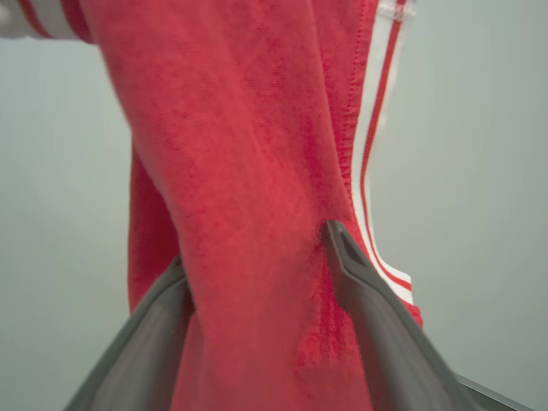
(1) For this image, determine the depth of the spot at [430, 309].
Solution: approx. 516 mm
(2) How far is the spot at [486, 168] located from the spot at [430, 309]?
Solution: approx. 268 mm
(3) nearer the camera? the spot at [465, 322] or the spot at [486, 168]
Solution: the spot at [486, 168]
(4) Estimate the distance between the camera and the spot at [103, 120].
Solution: approx. 392 mm
